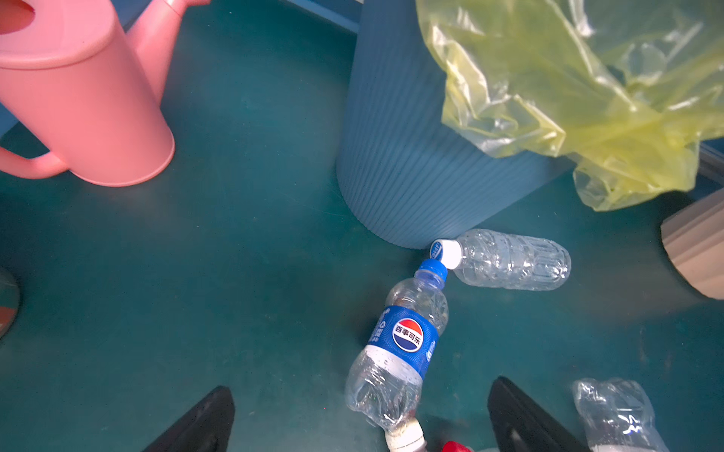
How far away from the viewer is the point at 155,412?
0.640ft

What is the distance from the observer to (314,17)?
0.417m

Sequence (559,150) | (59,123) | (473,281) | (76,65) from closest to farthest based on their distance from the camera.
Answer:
(559,150)
(76,65)
(59,123)
(473,281)

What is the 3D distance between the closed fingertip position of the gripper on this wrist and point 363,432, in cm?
17.2

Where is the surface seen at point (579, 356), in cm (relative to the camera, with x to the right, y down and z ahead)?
(29.1, 13.5, 33.0)

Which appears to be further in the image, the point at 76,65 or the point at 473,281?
the point at 473,281

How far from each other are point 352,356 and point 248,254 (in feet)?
0.460

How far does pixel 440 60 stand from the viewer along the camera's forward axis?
0.121 meters

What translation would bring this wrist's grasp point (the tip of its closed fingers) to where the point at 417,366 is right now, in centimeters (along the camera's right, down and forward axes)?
(5.1, 4.1, 11.4)

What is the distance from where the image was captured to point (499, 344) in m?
0.301

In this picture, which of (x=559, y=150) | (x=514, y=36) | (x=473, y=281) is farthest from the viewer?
(x=473, y=281)

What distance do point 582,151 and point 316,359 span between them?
0.781 feet

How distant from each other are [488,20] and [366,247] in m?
0.215

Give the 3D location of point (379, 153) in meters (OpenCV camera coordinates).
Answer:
(0.020, -0.073, 0.215)

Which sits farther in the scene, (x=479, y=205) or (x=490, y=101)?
(x=479, y=205)

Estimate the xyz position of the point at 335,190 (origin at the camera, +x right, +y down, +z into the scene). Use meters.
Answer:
(-0.026, -0.063, 0.310)

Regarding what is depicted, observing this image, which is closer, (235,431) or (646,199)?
(646,199)

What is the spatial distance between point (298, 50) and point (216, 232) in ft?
0.964

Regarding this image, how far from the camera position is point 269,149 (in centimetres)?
30.4

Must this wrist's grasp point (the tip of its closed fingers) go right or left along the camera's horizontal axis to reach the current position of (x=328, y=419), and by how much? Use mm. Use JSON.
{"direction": "left", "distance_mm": 24}

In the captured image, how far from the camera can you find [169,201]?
0.252 meters

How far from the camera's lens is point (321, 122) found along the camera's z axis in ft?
1.118

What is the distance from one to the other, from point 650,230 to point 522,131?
604mm

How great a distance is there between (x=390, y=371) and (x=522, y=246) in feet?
0.661

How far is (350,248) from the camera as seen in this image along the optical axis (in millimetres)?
289

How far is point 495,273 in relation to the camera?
269mm

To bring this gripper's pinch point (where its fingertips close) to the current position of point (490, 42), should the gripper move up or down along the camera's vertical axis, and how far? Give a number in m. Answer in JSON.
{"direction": "up", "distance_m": 0.132}
